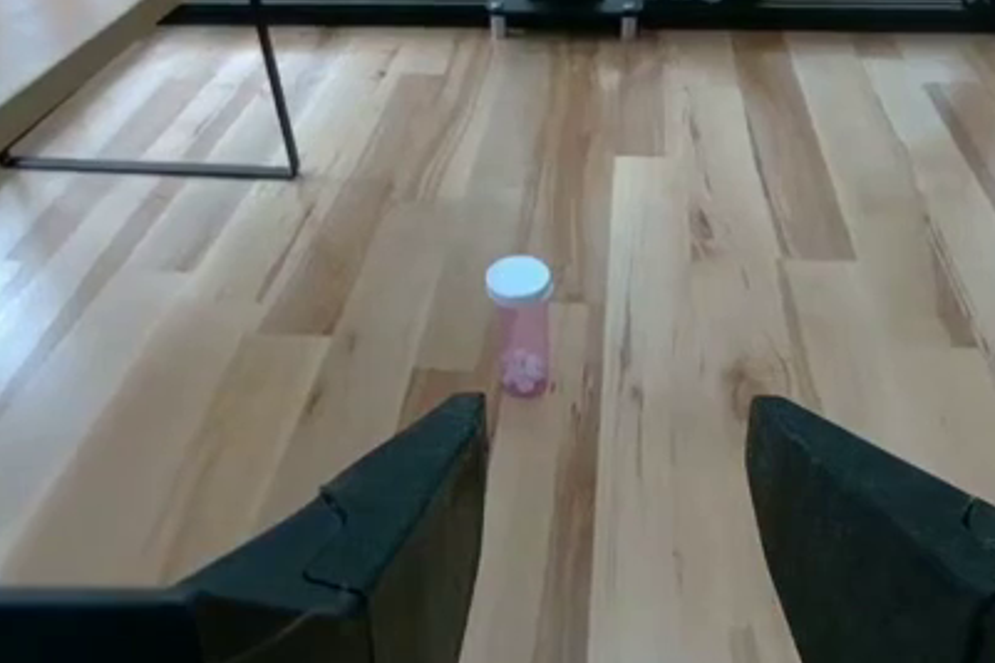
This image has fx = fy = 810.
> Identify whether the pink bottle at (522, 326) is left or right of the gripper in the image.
left
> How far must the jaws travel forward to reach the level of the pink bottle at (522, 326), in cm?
21
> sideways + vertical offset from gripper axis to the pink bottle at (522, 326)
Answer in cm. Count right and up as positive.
[-3, -7]
